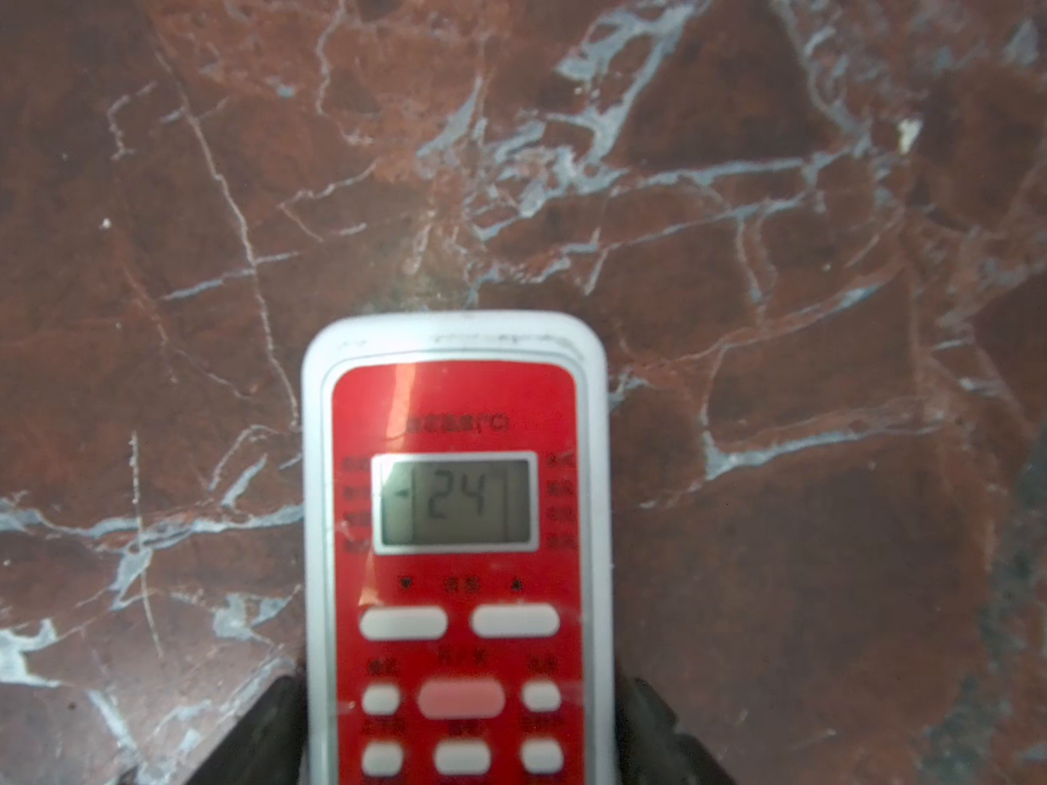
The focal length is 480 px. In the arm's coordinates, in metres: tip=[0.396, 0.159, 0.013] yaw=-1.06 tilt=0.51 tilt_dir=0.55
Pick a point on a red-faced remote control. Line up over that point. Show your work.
Red-faced remote control: pixel (458, 513)
Where the gripper would land: (447, 700)
Error right in the picture ≈ 0.002 m
Error up in the picture ≈ 0.037 m
Picture right, in the arm's axes = (cos(yaw), sin(yaw)) = (cos(-1.06), sin(-1.06)) = (0.489, -0.872)
Picture up, in the arm's axes = (-sin(yaw), cos(yaw)) = (0.872, 0.489)
Move = error right × picture right + error up × picture up = 0.002 × (0.489, -0.872) + 0.037 × (0.872, 0.489) = (0.033, 0.016) m
New position = tip + move = (0.396, 0.159) + (0.033, 0.016) = (0.429, 0.175) m
Length of the move = √(0.033² + 0.016²) = 0.037 m
Lined up to begin with (within 0.02 m)? 0.037 ≥ 0.02, so no
